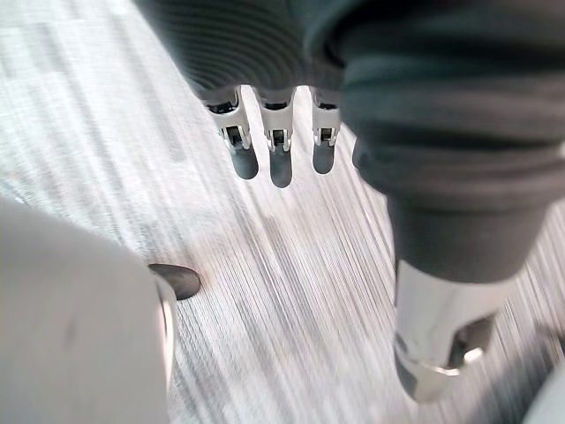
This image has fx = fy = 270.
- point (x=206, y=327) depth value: 52.4 cm.
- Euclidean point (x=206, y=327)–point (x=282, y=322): 16.1 cm.
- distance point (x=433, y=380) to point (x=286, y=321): 54.2 cm.
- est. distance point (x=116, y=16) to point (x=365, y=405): 100.3 cm.
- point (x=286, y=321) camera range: 59.2 cm.
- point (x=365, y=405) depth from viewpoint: 64.4 cm.
